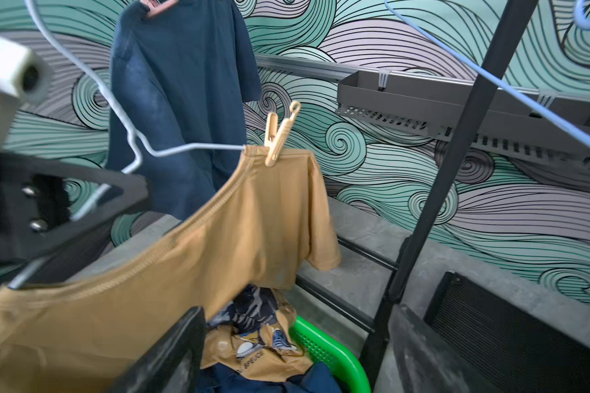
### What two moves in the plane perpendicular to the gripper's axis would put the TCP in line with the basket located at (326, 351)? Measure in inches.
2.1 inches right; 12.3 inches down.

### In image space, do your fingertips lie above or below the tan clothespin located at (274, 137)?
Below.

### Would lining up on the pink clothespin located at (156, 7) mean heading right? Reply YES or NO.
NO.

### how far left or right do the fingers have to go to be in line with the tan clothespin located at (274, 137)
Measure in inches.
0.9 inches left.

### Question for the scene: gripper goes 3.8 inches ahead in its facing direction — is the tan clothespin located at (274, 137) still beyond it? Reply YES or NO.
YES.

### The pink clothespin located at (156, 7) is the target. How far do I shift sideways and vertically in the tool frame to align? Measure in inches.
7.1 inches left; 5.9 inches up.

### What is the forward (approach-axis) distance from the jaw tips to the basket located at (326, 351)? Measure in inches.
Roughly 6.5 inches.

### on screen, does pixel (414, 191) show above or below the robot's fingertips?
Above.

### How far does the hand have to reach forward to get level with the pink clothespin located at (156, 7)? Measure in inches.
Roughly 11.6 inches.

